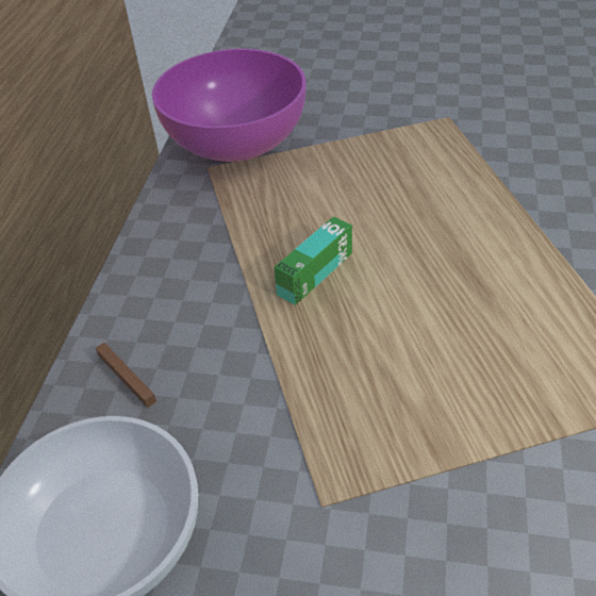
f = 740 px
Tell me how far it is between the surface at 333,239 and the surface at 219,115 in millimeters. 296
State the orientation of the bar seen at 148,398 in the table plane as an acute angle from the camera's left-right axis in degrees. 48
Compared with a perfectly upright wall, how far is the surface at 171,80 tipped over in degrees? 5
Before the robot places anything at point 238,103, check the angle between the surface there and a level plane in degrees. 41
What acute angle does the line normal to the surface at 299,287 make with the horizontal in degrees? 0
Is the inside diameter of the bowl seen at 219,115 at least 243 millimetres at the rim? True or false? false
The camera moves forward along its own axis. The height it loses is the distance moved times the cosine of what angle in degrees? 45
